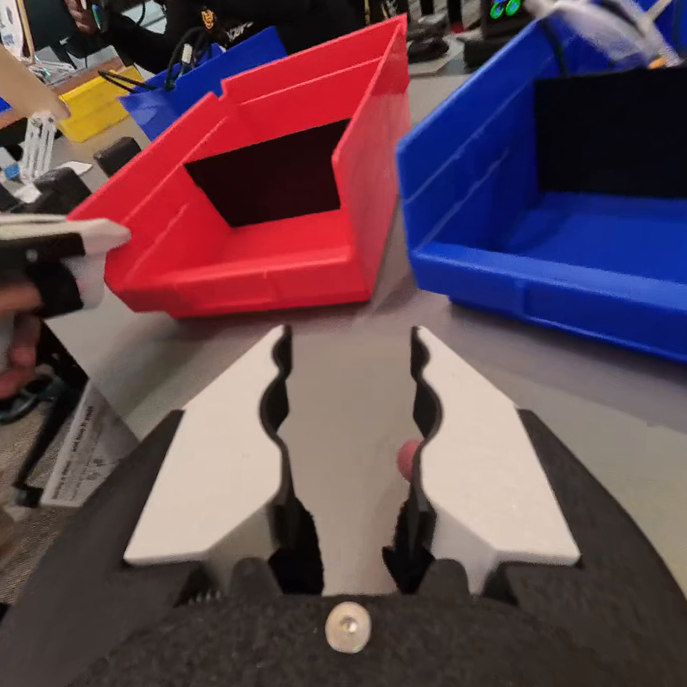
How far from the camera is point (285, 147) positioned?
13.31 inches

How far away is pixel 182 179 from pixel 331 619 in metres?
0.400

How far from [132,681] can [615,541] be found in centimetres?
7.3

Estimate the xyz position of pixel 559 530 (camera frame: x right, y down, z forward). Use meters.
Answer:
(0.038, 0.032, 0.062)

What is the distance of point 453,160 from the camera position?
212 millimetres

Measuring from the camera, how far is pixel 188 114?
391mm

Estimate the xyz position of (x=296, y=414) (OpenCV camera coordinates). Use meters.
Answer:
(-0.027, 0.044, 0.227)

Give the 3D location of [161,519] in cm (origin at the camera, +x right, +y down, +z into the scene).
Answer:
(-3.2, 3.2, 6.6)

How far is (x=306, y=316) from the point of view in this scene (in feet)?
0.944

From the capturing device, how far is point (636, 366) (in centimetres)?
17.9

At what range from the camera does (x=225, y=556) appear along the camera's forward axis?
0.062m

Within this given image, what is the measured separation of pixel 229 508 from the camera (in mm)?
68

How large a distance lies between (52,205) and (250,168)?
17.72 inches

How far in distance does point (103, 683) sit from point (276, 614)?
2.0 centimetres

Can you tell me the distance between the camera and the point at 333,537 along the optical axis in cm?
17.0

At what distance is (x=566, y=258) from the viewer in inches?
9.47
